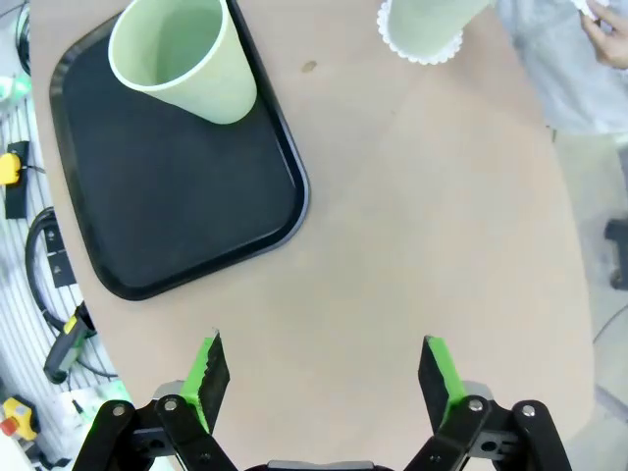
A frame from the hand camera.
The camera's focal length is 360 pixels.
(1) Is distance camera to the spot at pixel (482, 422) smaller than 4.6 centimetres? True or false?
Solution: False
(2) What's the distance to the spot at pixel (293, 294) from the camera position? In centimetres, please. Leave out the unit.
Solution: 36.4
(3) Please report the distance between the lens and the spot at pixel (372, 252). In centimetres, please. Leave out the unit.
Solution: 35.7
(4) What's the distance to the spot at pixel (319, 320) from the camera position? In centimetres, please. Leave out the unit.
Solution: 36.6
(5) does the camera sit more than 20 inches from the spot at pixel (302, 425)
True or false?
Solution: False
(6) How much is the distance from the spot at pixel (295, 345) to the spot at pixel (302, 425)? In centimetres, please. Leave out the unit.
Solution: 10.5
